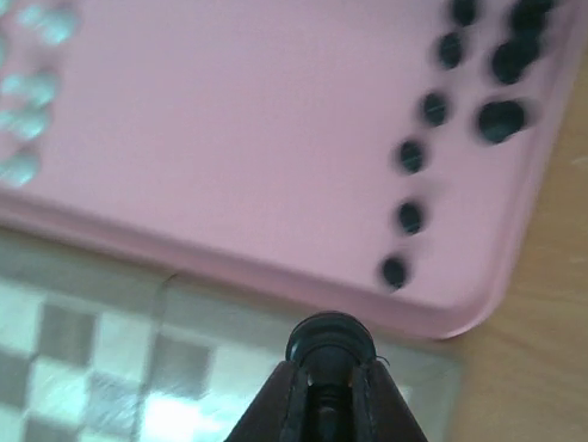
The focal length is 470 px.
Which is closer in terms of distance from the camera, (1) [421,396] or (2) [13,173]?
(1) [421,396]

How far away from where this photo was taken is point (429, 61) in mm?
214

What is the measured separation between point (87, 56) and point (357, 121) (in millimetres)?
139

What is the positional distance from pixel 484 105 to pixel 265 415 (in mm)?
187

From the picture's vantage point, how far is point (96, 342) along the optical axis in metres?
0.233

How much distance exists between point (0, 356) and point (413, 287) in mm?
209

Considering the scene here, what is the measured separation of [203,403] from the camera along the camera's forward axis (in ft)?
0.745

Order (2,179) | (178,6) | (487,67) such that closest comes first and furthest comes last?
(487,67) → (178,6) → (2,179)

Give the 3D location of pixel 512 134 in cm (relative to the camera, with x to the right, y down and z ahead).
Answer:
(9.6, -3.8, 19.9)

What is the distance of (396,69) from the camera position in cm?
21.7

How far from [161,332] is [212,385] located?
0.035 meters

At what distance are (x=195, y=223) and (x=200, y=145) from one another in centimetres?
4.0

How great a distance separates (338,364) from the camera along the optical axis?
0.092 meters

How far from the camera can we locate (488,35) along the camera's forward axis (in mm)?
208

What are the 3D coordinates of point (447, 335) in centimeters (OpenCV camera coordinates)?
(7.2, 5.4, 21.5)

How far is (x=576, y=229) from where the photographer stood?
0.214 m

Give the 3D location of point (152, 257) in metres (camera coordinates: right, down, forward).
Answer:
(-0.071, 0.018, 0.239)

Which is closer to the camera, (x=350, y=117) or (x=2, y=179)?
(x=350, y=117)

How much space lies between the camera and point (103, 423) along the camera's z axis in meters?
0.237

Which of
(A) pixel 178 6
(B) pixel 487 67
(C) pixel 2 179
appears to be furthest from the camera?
(C) pixel 2 179

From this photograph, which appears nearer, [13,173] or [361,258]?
[361,258]

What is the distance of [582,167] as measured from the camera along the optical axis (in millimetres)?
211

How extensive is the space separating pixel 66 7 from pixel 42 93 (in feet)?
0.146
